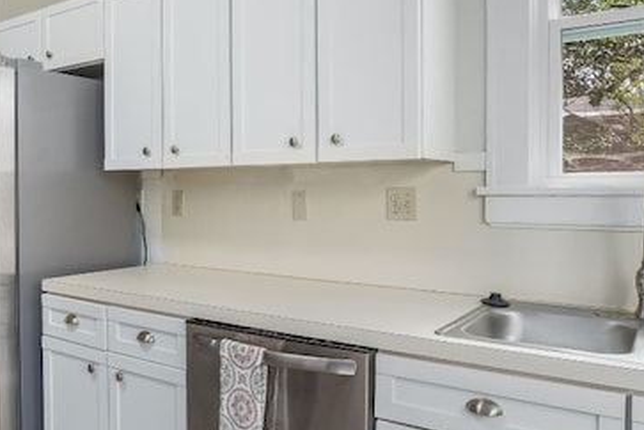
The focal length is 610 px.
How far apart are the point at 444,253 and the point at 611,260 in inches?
19.3

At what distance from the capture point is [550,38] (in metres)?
1.98

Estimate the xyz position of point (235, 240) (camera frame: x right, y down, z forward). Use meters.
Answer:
(-0.38, 0.11, 2.60)

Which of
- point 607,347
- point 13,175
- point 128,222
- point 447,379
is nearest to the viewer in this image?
point 447,379

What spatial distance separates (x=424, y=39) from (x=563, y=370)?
98cm

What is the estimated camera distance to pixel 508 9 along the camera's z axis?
1980 mm

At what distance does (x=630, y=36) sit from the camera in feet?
6.35

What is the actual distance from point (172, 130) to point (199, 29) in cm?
39

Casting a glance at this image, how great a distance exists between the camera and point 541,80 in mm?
1983

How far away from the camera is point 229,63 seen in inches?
83.5

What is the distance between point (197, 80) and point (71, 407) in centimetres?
129

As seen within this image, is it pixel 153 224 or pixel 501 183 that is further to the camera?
pixel 153 224

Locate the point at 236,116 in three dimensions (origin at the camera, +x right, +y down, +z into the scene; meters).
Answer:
(-0.30, -0.35, 2.12)

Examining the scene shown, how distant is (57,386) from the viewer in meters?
2.26

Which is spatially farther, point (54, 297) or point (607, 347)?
point (54, 297)

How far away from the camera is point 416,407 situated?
151cm

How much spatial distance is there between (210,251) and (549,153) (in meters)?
1.43

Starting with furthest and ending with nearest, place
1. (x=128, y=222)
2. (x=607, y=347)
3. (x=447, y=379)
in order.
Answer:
(x=128, y=222) > (x=607, y=347) > (x=447, y=379)

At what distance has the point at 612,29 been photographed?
1.94m

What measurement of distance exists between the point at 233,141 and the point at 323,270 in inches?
24.1

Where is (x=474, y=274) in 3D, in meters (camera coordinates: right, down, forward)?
(0.49, 0.19, 2.06)

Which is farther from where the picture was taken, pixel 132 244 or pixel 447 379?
pixel 132 244

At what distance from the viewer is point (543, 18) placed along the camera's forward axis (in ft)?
6.48
